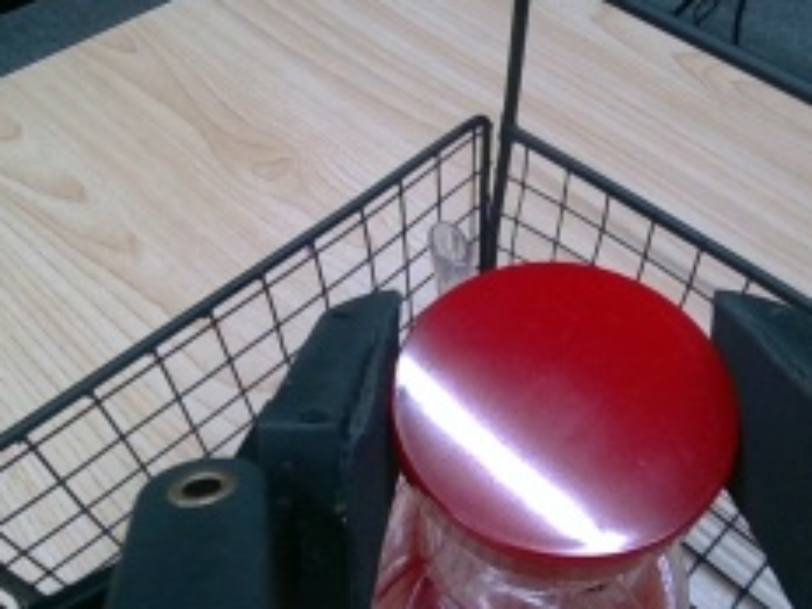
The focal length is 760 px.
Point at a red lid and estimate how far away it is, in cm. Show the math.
Pixel: (565, 411)
Edge pixels: (397, 414), (736, 414)
Size in the image = 736 - 397 = 339 px
Real size ~ 3.6 cm
Depth = focal length * real size / size in the image = 760 * 3.6 / 339 = 8.1 cm
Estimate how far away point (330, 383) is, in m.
0.075
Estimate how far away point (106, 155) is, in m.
0.293
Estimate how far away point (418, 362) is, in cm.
8.2
